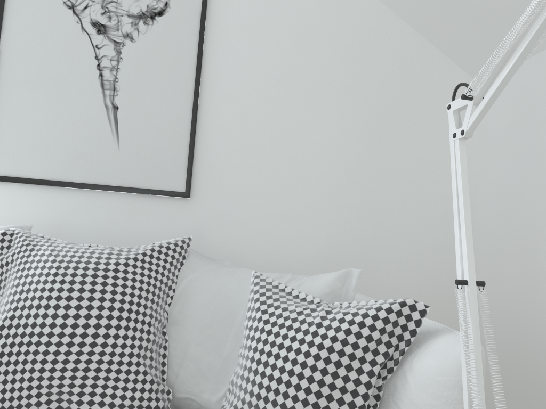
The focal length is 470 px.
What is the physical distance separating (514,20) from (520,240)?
750 millimetres

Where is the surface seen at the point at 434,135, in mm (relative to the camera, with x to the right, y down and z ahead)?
(661, -284, 1932)

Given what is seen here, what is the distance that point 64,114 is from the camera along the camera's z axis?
168cm

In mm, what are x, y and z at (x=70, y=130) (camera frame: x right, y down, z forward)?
(-720, -263, 1683)

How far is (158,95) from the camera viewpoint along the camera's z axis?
174 cm

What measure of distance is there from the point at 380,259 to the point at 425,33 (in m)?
0.93

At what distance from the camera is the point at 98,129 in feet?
5.57

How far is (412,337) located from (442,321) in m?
1.09

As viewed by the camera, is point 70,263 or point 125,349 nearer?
point 125,349

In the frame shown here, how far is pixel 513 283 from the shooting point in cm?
167

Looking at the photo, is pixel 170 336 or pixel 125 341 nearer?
pixel 125 341

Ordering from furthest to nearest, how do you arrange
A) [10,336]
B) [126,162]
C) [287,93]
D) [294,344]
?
1. [287,93]
2. [126,162]
3. [10,336]
4. [294,344]

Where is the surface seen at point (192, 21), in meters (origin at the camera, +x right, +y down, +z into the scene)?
(-0.30, -0.69, 1.78)

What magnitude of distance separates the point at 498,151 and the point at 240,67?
1043 mm

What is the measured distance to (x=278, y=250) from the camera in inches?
70.7

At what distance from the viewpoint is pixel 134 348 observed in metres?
1.13

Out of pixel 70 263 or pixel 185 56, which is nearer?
pixel 70 263

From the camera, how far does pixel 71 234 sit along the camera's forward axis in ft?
5.48

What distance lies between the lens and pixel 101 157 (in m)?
1.70

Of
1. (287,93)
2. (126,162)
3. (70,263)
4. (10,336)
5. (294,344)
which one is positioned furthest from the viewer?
(287,93)

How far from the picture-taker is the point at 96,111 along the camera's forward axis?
1701 millimetres

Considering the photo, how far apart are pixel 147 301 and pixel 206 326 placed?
0.54 feet

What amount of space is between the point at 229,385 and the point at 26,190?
107 centimetres
